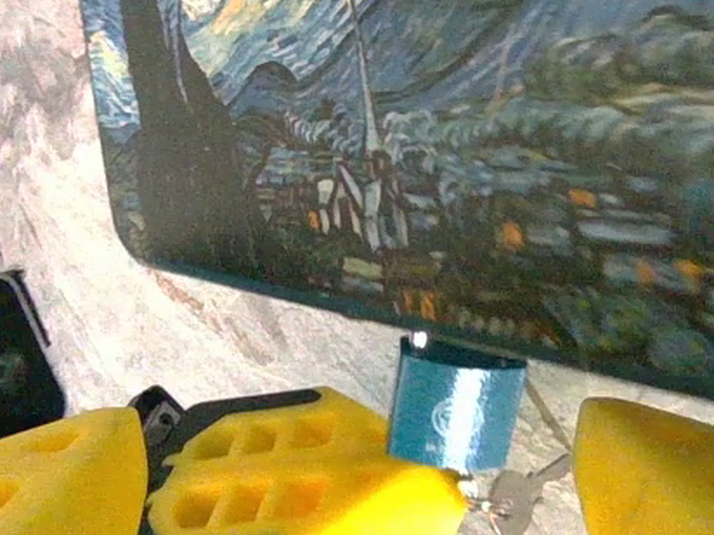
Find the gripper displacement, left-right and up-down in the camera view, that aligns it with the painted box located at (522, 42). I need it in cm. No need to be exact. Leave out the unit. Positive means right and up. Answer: +2, +5
